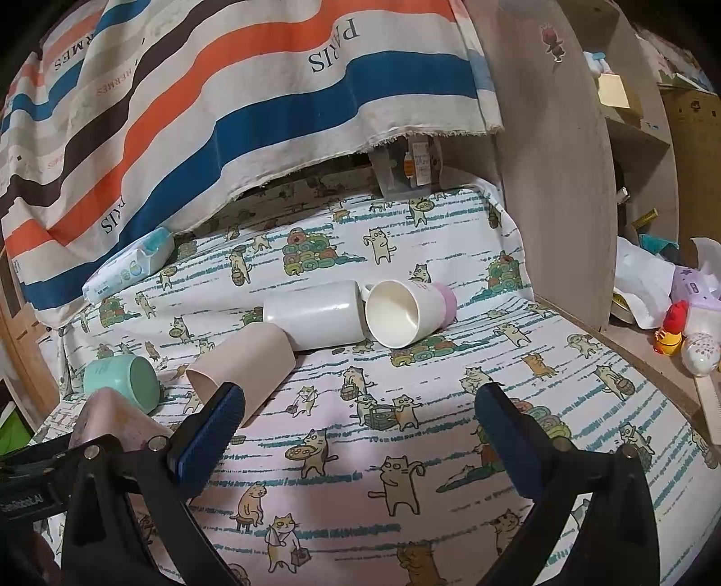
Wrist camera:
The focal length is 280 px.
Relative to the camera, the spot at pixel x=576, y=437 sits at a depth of 142 millimeters.
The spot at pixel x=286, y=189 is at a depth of 479 millimeters.
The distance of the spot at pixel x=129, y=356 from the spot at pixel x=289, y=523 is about 285 millimeters.
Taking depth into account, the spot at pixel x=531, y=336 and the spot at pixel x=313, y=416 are 247 millimeters apart.
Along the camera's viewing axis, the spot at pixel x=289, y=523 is 138 millimeters out.
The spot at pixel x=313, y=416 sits 237 millimeters from the camera.
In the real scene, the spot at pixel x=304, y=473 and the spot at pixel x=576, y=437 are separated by 208 millimeters, point to point.
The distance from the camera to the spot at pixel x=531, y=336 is 269 millimeters.
